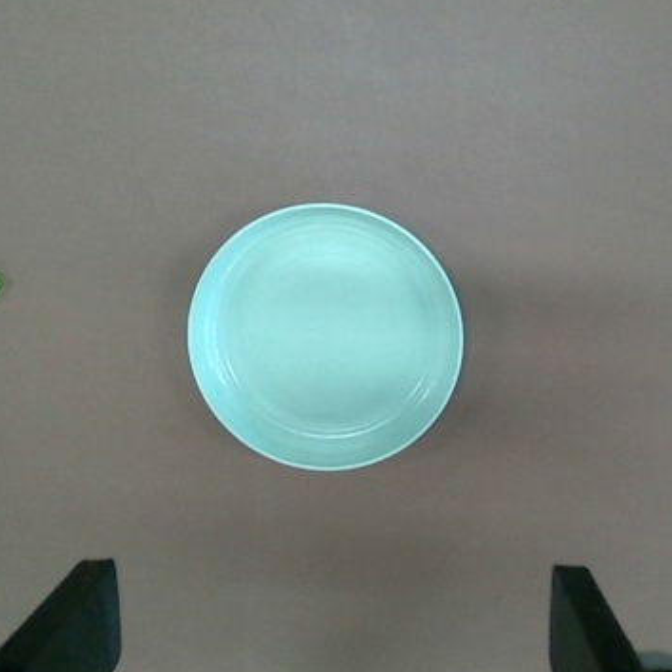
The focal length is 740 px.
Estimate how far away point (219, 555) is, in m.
0.596
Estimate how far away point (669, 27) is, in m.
0.505
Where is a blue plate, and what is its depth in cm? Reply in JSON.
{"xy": [323, 323], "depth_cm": 55.0}
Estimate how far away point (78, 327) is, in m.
0.559
